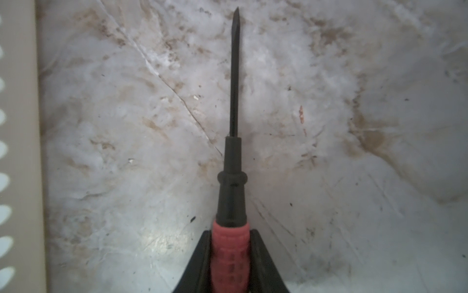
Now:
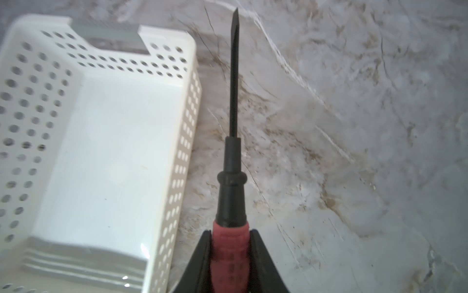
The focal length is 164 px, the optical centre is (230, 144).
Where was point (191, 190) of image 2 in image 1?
[62, 161]
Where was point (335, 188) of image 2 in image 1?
[384, 105]
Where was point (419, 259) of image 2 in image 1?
out of view
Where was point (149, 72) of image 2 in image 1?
out of view
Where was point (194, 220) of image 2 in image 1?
[81, 221]
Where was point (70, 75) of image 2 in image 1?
out of view
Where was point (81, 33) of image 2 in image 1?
out of view
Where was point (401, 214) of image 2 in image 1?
out of view
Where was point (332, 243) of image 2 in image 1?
[377, 224]
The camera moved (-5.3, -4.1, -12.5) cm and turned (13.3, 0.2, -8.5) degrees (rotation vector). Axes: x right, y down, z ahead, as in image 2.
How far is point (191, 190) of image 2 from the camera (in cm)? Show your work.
In image 1: (62, 161)
Lens distortion: small
Corrected for the turn = (62, 161) rotated by (-13.3, -0.2, 8.5) degrees = (51, 174)
Disparity in x = 51 - 191 = -140 px
Pixels from centre = 51 - 230 = -179 px
Depth = (focal length * move right - pixels from centre * move ahead) / disparity = (164 * (-5.3) - (-179) * (-12.5)) / (-140) = (-869.2 - 2237.5) / (-140) = -3106.7 / (-140) = 22.2 cm
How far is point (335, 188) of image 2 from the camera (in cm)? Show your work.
In image 1: (384, 105)
Lens distortion: small
Corrected for the turn = (384, 105) rotated by (-13.3, -0.2, 8.5) degrees = (382, 166)
Disparity in x = 382 - 335 = 47 px
Pixels from centre = 382 - 230 = 152 px
Depth = (focal length * move right - pixels from centre * move ahead) / disparity = (164 * (-5.3) - 152 * (-12.5)) / 47 = (-869.2 - (-1900)) / 47 = 1030.8 / 47 = 21.9 cm
